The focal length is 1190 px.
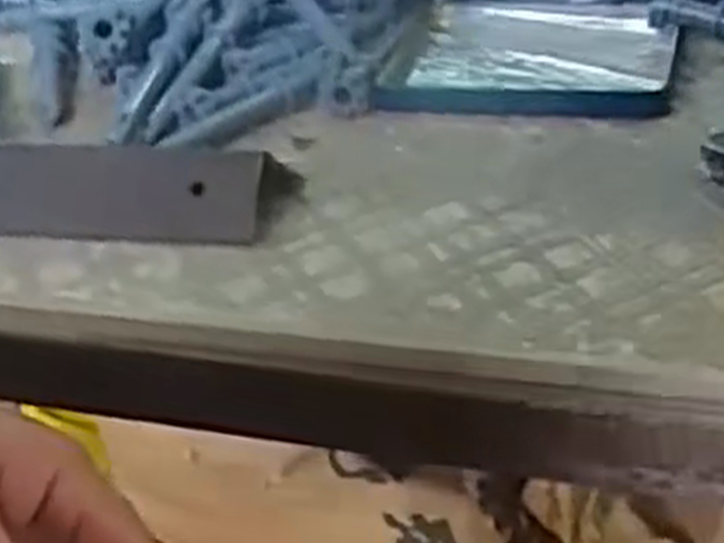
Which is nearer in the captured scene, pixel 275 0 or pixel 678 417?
pixel 678 417

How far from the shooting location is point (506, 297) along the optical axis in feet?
1.288

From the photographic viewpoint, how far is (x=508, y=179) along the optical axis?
44.8cm

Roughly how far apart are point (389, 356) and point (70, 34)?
27.7 cm

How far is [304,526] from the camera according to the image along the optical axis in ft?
2.567

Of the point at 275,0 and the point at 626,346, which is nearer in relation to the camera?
the point at 626,346

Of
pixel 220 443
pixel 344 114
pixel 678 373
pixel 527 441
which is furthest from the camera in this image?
pixel 220 443

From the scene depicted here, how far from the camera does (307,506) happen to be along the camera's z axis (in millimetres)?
766

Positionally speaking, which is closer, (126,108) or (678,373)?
(678,373)

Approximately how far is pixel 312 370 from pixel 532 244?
8.7 centimetres

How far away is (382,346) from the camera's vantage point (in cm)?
38.4

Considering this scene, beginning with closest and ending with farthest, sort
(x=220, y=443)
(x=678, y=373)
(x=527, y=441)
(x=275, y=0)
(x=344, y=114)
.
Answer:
(x=678, y=373) → (x=527, y=441) → (x=344, y=114) → (x=275, y=0) → (x=220, y=443)

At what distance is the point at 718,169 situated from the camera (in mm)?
424

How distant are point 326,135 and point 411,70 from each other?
2.53 inches

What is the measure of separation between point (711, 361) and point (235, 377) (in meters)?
0.166

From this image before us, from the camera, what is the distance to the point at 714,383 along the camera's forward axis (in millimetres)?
344

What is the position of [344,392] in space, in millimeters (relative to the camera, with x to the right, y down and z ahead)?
(-5, 41, 407)

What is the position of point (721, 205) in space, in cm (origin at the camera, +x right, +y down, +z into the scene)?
(13.1, -2.4, 41.8)

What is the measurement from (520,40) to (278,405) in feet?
0.756

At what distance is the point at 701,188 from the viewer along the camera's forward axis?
0.426 m

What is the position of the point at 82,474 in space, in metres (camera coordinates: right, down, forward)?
(-0.081, 0.060, 0.367)

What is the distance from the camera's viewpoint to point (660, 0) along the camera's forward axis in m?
0.515

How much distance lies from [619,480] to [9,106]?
32.8cm
